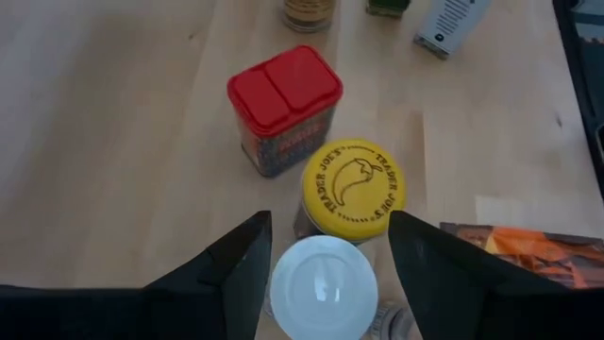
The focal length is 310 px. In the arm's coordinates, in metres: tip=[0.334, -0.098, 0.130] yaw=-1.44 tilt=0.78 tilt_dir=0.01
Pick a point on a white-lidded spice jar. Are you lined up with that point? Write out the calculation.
White-lidded spice jar: pixel (324, 289)
Spot straight below the gripper: (322, 240)
Gap right in the picture: about 0.000 m
Gap up in the picture: about -0.019 m
Picture right, in the arm's axes = (cos(yaw), sin(yaw)) = (cos(-1.44), sin(-1.44)) = (0.130, -0.991)
Picture up, in the arm's axes = (-sin(yaw), cos(yaw)) = (0.991, 0.130)
Move = gap right * picture right + gap up * picture up = 0.000 * (0.130, -0.991) + (-0.019) * (0.991, 0.130) = (-0.019, -0.002) m
New position = tip + move = (0.334, -0.098) + (-0.019, -0.002) = (0.315, -0.100) m
Distance to move = sqrt((-0.019)^2 + (-0.002)^2) = 0.019 m
Lined up (within 0.02 m)? 0.019 < 0.02, so yes
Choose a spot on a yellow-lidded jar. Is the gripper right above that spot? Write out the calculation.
Yellow-lidded jar: pixel (353, 187)
Spot straight below the gripper: (322, 240)
Gap right in the picture: about 0.014 m
Gap up in the picture: about 0.024 m
Picture right, in the arm's axes = (cos(yaw), sin(yaw)) = (cos(-1.44), sin(-1.44)) = (0.130, -0.991)
Picture up, in the arm's axes = (-sin(yaw), cos(yaw)) = (0.991, 0.130)
Move = gap right * picture right + gap up * picture up = 0.014 * (0.130, -0.991) + 0.024 * (0.991, 0.130) = (0.026, -0.011) m
New position = tip + move = (0.334, -0.098) + (0.026, -0.011) = (0.360, -0.109) m
Distance to move = sqrt(0.026^2 + (-0.011)^2) = 0.028 m
Lined up (within 0.02 m)? 0.028 >= 0.02, so no
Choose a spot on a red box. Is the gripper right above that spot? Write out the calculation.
Red box: pixel (283, 107)
Spot straight below the gripper: (322, 240)
Gap right in the picture: about -0.018 m
Gap up in the picture: about 0.083 m
Picture right, in the arm's axes = (cos(yaw), sin(yaw)) = (cos(-1.44), sin(-1.44)) = (0.130, -0.991)
Picture up, in the arm's axes = (-sin(yaw), cos(yaw)) = (0.991, 0.130)
Move = gap right * picture right + gap up * picture up = -0.018 * (0.130, -0.991) + 0.083 * (0.991, 0.130) = (0.080, 0.029) m
New position = tip + move = (0.334, -0.098) + (0.080, 0.029) = (0.414, -0.069) m
Distance to move = sqrt(0.080^2 + 0.029^2) = 0.085 m
Lined up (within 0.02 m)? 0.085 >= 0.02, so no
